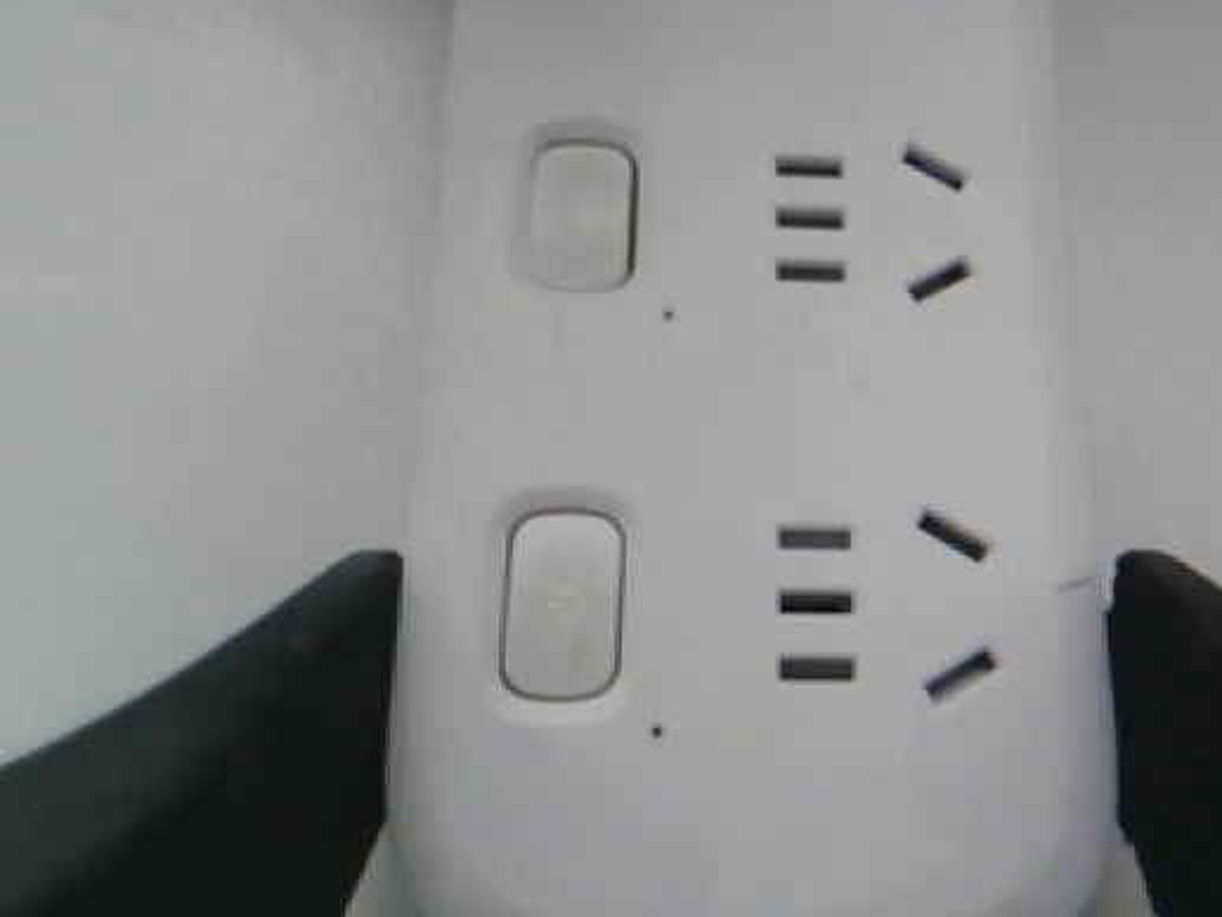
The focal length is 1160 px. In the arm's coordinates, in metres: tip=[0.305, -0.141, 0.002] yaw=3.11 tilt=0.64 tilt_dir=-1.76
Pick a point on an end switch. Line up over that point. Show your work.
End switch: at (563, 601)
Going straight down, the gripper lands at: (768, 683)
Error right in the image ≈ -0.020 m
Error up in the image ≈ 0.007 m
Image right, in the arm's axes = (cos(yaw), sin(yaw)) = (cos(3.11), sin(3.11)) = (-1.000, 0.032)
Image up, in the arm's axes = (-sin(yaw), cos(yaw)) = (-0.032, -1.000)
Move = error right * image right + error up * image up = -0.020 * (-1.000, 0.032) + 0.007 * (-0.032, -1.000) = (0.020, -0.008) m
Goal = tip + move = (0.305, -0.141) + (0.020, -0.008) = (0.325, -0.149) m
Length of the move = sqrt(0.020^2 + (-0.008)^2) = 0.022 m
Lined up already (within 0.02 m)? 0.022 >= 0.02, so no
